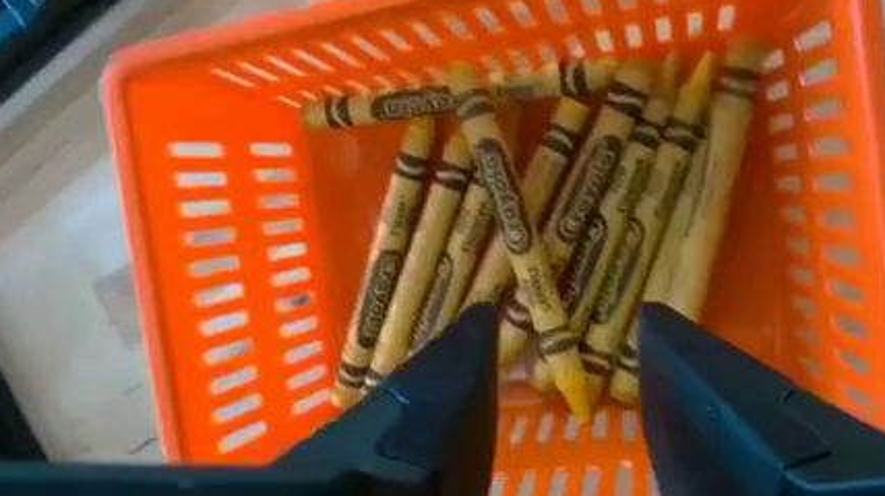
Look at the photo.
[request] How far left/right must the TCP travel to sit in line with the yellow paper-wrapped crayon at pixel <482, 133>?
[reply] 0.018 metres left
[request] Estimate the gripper-frame move that brings the fingertips to the orange basket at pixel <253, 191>.
[reply] 0.076 metres left, 0.004 metres up, 0.066 metres forward
[request] How much further along its pointing direction must the tool tip go to reach the level of the yellow paper-wrapped crayon at pixel <482, 133>?
[reply] 0.063 metres
[request] In the eye-in-hand camera, how far vertically is the yellow paper-wrapped crayon at pixel <482, 133> from the gripper's approach line?
[reply] 0.020 metres up
